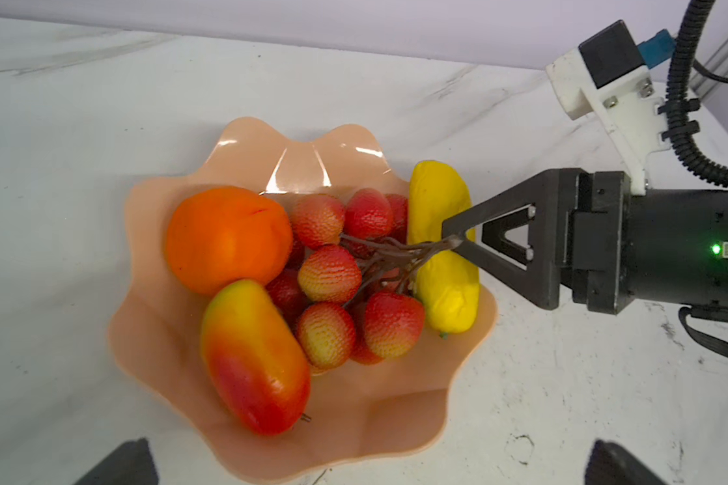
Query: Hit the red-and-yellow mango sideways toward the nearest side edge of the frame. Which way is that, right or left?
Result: left
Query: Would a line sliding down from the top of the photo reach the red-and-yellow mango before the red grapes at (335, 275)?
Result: no
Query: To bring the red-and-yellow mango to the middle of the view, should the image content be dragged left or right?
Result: right
